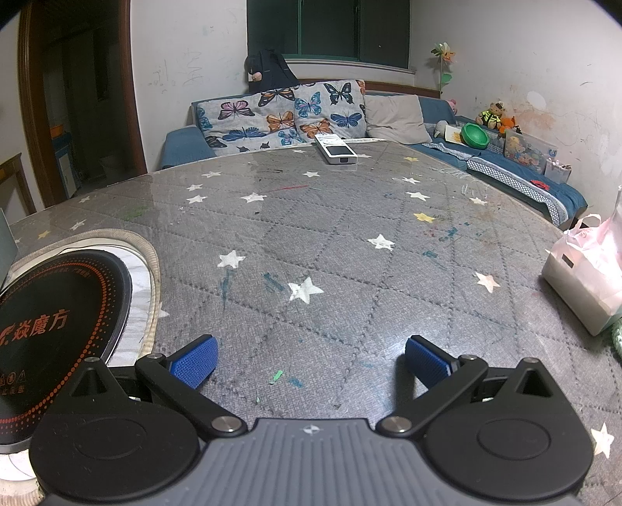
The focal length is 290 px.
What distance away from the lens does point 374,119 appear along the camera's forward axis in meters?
1.914

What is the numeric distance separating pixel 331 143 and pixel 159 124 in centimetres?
166.0

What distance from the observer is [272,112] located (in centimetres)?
159.3

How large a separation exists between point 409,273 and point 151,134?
1.978 meters

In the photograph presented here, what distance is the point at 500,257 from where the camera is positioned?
0.743 ft

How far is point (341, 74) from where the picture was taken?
7.711ft

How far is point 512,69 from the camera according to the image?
1.599m

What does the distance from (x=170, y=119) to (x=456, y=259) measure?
1966 millimetres

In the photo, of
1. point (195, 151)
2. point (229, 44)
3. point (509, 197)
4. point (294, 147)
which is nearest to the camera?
point (509, 197)

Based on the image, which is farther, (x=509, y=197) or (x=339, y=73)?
(x=339, y=73)

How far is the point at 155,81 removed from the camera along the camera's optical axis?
4.544ft

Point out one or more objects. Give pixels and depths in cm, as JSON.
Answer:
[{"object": "white remote", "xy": [335, 149], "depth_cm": 44.5}]

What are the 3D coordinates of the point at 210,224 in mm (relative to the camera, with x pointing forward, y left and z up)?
(271, 97, 44)

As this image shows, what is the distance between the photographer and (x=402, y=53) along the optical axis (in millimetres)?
2590

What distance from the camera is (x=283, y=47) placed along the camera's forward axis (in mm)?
2140

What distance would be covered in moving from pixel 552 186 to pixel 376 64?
215.7cm

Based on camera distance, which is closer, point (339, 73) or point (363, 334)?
point (363, 334)

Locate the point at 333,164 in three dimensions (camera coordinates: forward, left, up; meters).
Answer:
(0.415, -0.035, 0.155)
